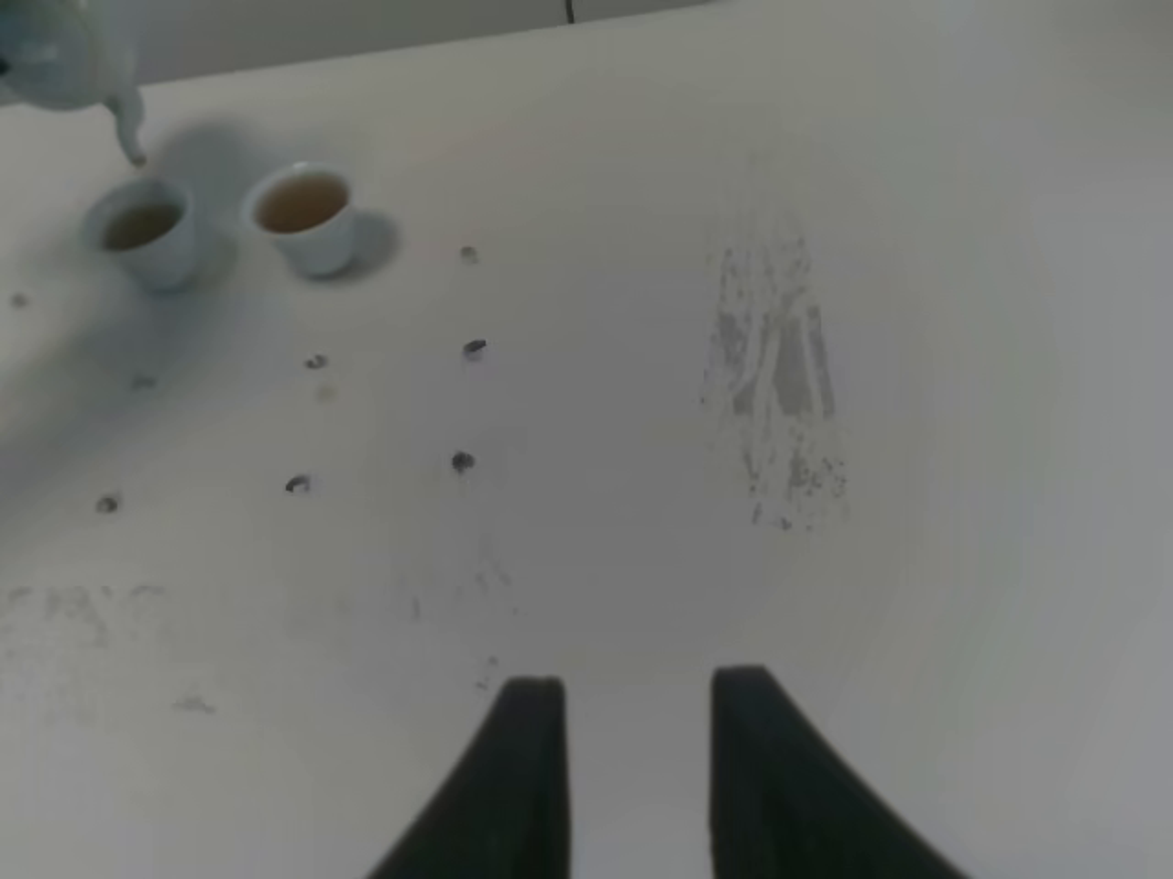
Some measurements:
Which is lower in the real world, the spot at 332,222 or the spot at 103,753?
spot at 103,753

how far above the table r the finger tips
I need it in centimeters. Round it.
26

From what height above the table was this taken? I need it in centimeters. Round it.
37

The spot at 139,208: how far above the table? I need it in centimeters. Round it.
3

